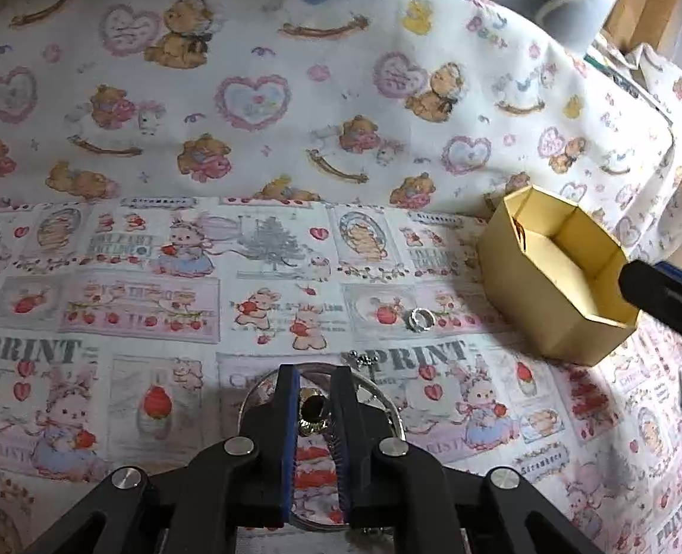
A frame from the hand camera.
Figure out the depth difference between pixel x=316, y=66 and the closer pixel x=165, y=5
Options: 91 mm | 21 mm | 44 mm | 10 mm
44 mm
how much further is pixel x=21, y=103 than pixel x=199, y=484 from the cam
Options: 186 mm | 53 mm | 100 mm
53 mm
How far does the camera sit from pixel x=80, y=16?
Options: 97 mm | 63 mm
97 mm
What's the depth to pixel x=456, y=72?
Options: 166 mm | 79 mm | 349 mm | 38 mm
166 mm
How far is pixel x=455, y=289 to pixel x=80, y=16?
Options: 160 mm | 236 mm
236 mm
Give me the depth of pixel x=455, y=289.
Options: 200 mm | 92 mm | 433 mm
200 mm
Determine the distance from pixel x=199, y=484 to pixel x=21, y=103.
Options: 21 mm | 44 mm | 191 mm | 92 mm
191 mm
